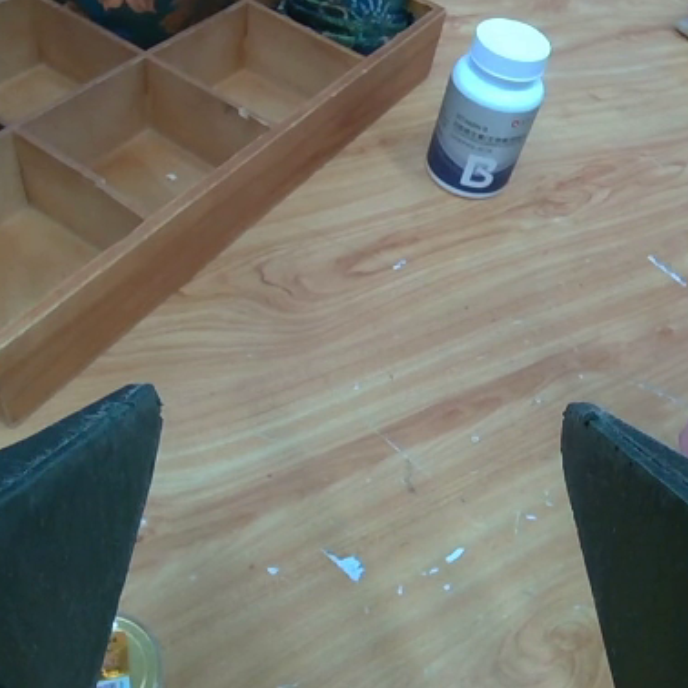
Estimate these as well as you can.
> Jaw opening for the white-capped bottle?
Just about 4.7 centimetres.
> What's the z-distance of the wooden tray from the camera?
The camera is 37.5 centimetres from the wooden tray.
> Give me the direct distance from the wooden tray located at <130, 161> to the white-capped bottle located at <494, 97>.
Roughly 19.2 centimetres in a straight line.
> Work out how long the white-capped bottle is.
I'd put the white-capped bottle at 9.4 centimetres.
